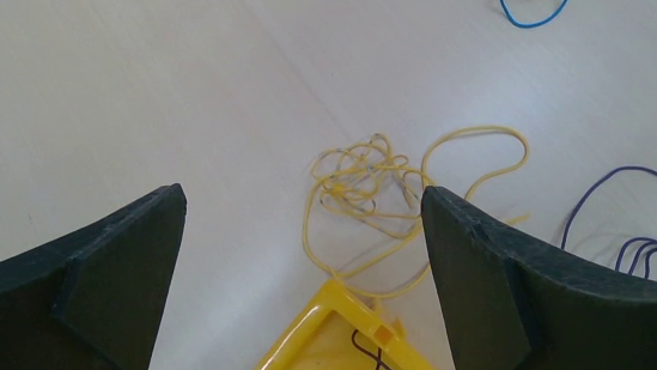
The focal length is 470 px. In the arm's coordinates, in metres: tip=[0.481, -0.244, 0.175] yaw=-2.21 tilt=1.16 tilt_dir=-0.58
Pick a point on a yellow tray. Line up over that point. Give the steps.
Yellow tray: at (315, 349)
Where the gripper would land: (341, 232)
Gap right in the image ≈ -0.017 m
Gap up in the image ≈ -0.069 m
Image right, in the arm's axes = (cos(yaw), sin(yaw)) = (cos(-2.21), sin(-2.21)) = (-0.597, -0.803)
Image up, in the arm's axes = (-sin(yaw), cos(yaw)) = (0.803, -0.597)
Move = gap right × image right + gap up × image up = -0.017 × (-0.597, -0.803) + (-0.069) × (0.803, -0.597) = (-0.045, 0.055) m
Target = tip + move = (0.481, -0.244) + (-0.045, 0.055) = (0.436, -0.189) m
Distance to move = √((-0.045)² + 0.055²) = 0.071 m
Lined up already (within 0.02 m)? 0.071 ≥ 0.02, so no
